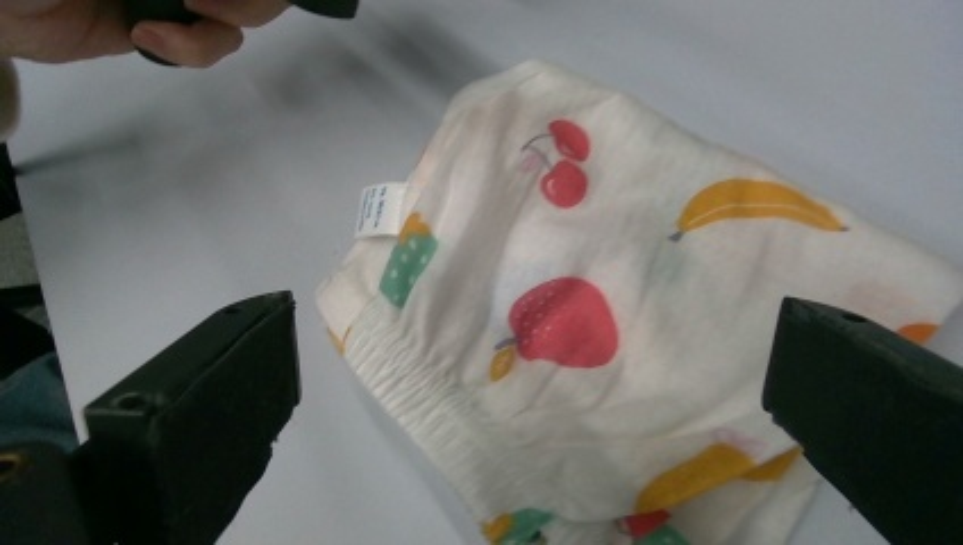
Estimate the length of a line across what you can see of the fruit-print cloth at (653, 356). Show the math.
Actual size ~ 14.6 cm
Edges: (409, 182), (812, 470)
Size in the image = sqrt((812 - 409)**2 + (470 - 182)**2) = 495 px
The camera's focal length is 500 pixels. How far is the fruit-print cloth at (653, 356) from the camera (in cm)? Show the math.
Depth = focal length * actual size / size in the image = 500 * 14.6 / 495 = 14.7 cm
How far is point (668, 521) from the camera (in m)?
0.130
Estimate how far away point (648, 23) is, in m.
0.209
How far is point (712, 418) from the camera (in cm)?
12.9
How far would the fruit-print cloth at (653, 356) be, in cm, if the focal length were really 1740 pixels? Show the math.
Depth = focal length * actual size / size in the image = 1740 * 14.6 / 495 = 51.3 cm
